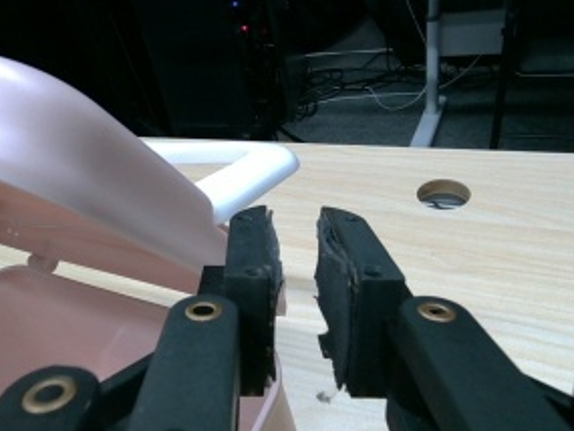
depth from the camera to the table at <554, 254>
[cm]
36.8 cm, roughly.

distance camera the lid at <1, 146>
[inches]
Somewhere near 3.3 in.

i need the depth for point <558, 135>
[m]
The depth is 1.500 m.

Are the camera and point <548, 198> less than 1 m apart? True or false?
true

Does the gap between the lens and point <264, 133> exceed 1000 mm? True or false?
true

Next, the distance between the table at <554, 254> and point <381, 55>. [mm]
The distance is about 2008 mm.

